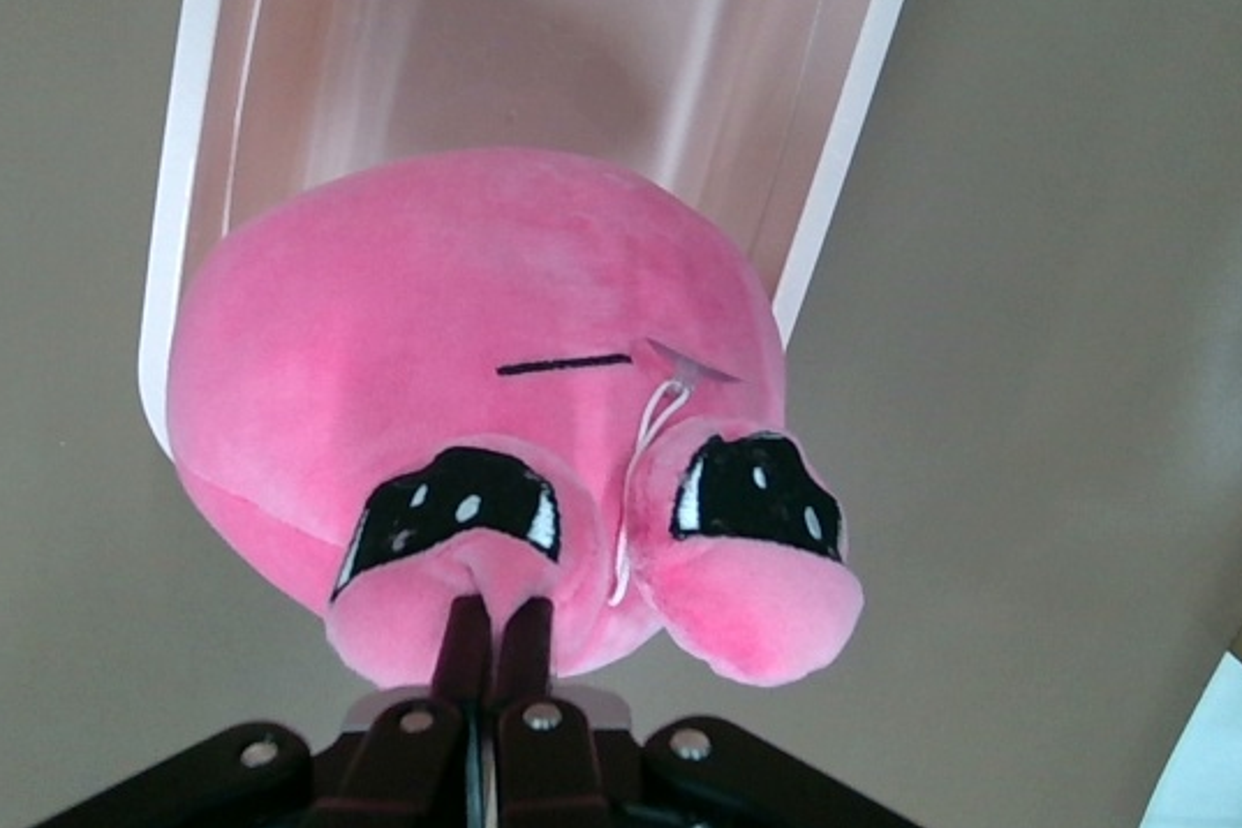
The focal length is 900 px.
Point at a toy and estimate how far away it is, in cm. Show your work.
Pixel: (470, 373)
Opposite edges: (169, 416), (782, 416)
Size in pixels = 782 - 169 = 613 px
Actual size ≈ 15.6 cm
Depth = focal length · actual size / size in pixels = 900 · 15.6 / 613 = 22.9 cm
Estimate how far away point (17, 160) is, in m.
0.442
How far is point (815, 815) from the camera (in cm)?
9.6
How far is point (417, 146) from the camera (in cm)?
45.2
